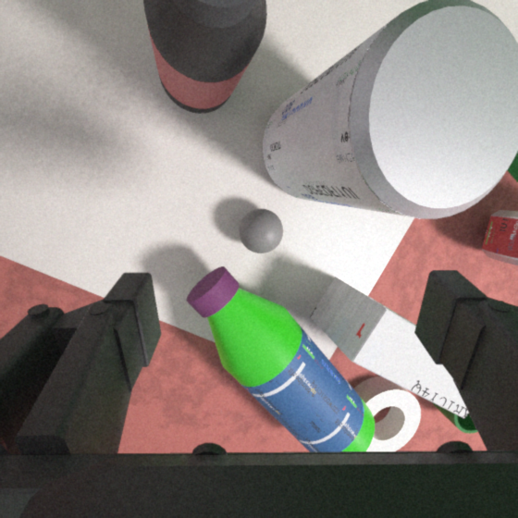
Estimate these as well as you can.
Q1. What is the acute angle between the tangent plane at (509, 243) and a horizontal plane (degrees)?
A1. Approx. 90 degrees

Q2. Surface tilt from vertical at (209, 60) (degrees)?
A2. Approx. 23 degrees

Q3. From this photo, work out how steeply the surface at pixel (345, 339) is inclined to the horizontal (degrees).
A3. Approx. 90 degrees

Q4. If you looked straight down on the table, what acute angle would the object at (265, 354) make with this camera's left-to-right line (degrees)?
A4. Approx. 52 degrees

